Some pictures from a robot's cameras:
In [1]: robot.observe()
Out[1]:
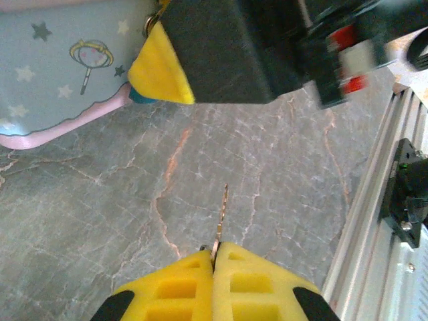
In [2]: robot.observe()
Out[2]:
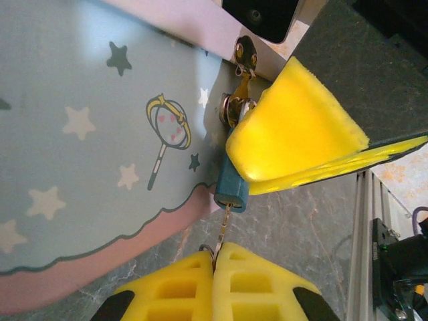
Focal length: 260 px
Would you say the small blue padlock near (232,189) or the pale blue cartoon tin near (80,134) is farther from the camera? the small blue padlock
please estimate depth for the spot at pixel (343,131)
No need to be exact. ~3 inches
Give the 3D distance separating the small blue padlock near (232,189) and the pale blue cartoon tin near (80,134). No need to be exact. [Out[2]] ~2 inches
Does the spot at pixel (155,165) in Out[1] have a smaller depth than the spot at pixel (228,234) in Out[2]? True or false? true
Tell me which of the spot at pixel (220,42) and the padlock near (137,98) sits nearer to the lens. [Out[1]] the spot at pixel (220,42)
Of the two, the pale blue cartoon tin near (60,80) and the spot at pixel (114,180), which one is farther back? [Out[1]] the spot at pixel (114,180)
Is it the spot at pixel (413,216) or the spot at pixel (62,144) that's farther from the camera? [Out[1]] the spot at pixel (413,216)
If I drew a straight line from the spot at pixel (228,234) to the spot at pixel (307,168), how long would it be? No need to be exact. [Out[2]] ~7 inches
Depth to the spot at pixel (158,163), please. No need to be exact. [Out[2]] ~3 inches
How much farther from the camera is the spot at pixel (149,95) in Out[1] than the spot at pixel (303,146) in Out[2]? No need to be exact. 2 inches
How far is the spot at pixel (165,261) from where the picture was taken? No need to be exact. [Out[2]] ~8 inches
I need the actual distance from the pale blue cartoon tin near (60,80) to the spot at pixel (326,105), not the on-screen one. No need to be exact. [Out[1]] ~5 inches
